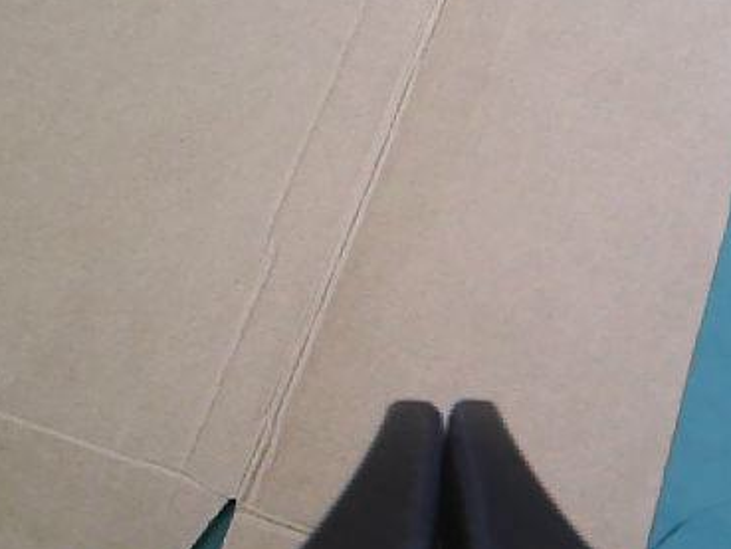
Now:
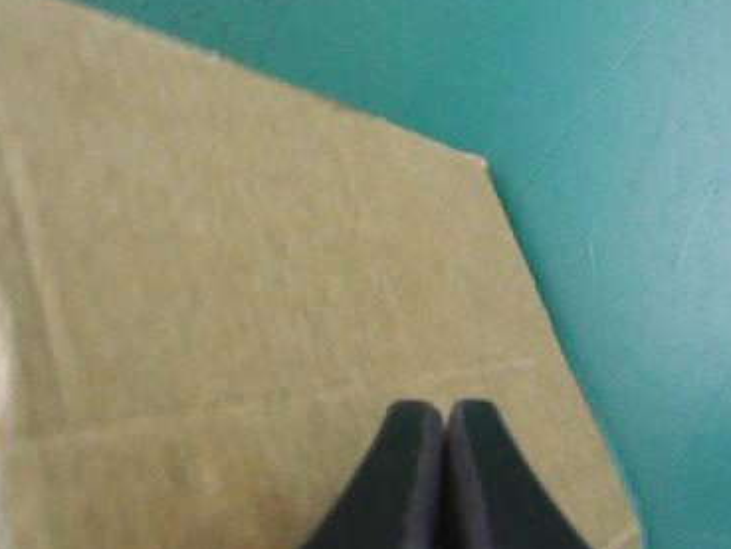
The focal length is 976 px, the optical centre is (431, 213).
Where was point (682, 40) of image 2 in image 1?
out of view
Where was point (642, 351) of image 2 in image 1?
out of view
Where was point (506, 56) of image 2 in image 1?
out of view
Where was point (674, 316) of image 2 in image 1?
out of view
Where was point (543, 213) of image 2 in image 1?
out of view
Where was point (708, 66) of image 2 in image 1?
out of view
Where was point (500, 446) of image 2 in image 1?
on the gripper
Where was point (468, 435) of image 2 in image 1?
on the gripper
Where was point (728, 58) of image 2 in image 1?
out of view
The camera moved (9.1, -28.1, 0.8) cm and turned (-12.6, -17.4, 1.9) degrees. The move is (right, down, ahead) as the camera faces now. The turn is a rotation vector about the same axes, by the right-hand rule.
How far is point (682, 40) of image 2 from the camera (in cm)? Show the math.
Match in image 1: out of view, so can't triangulate
Depth by eye ≈ 26.1 cm
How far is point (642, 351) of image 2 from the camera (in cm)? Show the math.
Match in image 1: out of view, so can't triangulate
Depth by eye ≈ 25.1 cm
